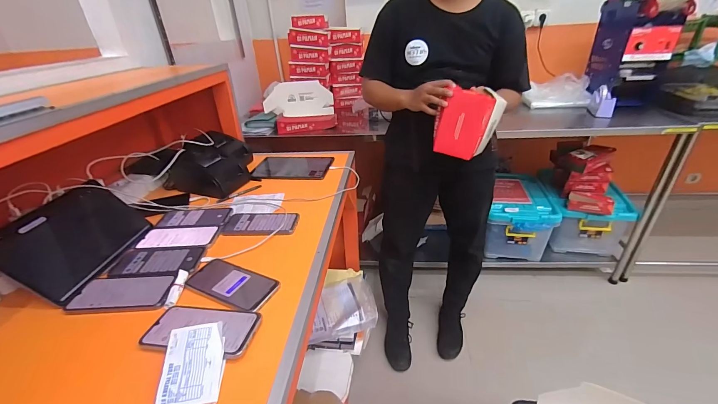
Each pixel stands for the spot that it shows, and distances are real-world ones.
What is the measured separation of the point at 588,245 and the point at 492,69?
3.757ft

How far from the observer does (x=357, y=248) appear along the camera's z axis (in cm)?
133.8

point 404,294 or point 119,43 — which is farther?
point 404,294

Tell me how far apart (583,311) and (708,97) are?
45.02 inches

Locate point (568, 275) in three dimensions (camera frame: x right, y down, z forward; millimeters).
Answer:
(1180, 413, 1788)

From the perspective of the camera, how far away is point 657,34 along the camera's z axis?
1.312 m

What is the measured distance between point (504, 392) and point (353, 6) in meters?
1.954

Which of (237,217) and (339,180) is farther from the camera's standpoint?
(339,180)

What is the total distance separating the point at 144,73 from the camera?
1003 mm

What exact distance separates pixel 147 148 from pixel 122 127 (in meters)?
0.106

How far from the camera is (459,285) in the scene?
54.95 inches

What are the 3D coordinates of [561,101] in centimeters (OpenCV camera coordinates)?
(101.6, -50.6, 159.6)

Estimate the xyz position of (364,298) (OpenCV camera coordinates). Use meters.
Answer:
(0.019, 0.361, 1.191)

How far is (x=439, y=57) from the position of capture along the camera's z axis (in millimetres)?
1070

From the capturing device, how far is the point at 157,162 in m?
0.952

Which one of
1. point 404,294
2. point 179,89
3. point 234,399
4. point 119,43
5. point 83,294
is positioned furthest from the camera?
point 404,294

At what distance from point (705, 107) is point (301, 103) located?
1.764m

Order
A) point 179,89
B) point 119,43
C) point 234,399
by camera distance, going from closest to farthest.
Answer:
1. point 234,399
2. point 179,89
3. point 119,43

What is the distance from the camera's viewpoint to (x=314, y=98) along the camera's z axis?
4.851 ft

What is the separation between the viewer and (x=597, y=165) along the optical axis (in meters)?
1.503

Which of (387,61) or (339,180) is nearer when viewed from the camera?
(339,180)

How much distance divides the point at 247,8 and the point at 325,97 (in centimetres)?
80.5

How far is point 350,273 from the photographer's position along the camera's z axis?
4.297 feet
